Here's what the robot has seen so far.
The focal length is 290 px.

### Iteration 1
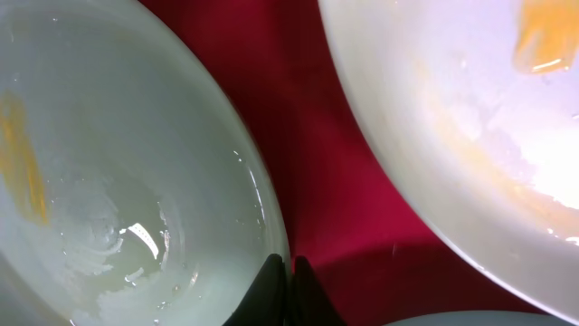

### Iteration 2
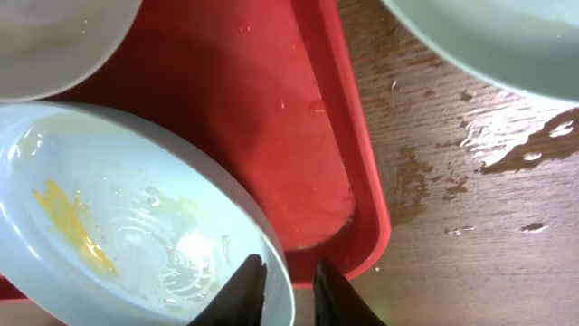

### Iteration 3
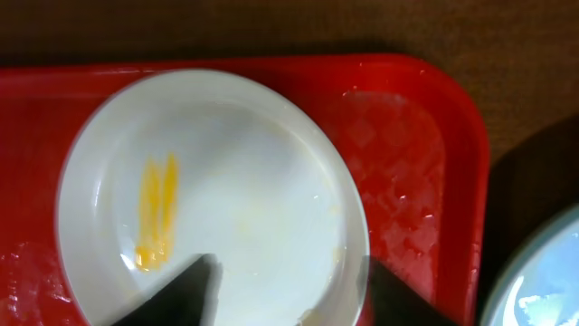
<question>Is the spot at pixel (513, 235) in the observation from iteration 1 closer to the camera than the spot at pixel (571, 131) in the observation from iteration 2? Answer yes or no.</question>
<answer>yes</answer>
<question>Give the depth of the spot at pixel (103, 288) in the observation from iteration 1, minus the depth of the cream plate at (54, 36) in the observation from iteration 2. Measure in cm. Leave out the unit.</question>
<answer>2.5</answer>
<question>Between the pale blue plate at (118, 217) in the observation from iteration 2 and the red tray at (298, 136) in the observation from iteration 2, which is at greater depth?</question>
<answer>pale blue plate</answer>
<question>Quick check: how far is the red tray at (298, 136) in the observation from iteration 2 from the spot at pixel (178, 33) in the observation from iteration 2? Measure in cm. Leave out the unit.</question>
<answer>5.8</answer>
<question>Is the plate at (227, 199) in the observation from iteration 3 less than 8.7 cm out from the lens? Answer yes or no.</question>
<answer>no</answer>
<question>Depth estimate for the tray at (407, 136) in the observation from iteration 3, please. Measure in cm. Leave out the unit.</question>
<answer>15.1</answer>
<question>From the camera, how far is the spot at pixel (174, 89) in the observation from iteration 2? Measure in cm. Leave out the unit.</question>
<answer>11.7</answer>
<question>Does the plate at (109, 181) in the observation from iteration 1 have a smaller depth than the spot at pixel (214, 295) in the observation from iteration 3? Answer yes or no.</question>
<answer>yes</answer>
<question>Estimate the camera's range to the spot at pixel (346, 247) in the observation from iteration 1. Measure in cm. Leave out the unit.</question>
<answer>10.3</answer>
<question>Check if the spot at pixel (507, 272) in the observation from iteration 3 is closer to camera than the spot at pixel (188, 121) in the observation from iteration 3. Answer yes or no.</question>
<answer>yes</answer>
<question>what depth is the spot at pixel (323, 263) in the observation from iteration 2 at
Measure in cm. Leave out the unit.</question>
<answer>8.4</answer>
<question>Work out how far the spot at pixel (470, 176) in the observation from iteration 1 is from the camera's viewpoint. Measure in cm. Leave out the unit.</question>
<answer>7.7</answer>
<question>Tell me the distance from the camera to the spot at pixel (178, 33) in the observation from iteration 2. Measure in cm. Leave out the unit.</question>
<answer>10.3</answer>
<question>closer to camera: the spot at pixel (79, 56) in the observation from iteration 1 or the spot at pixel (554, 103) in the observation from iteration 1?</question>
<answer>spot at pixel (554, 103) in the observation from iteration 1</answer>
